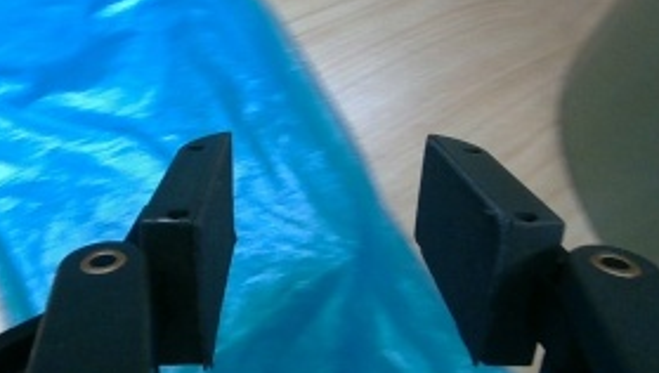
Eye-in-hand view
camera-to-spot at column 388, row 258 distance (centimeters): 15
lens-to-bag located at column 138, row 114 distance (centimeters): 16
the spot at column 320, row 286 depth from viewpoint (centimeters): 15
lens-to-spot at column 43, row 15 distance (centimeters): 17
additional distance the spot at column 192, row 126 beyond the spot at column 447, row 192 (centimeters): 7
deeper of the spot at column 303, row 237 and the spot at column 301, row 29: spot at column 301, row 29
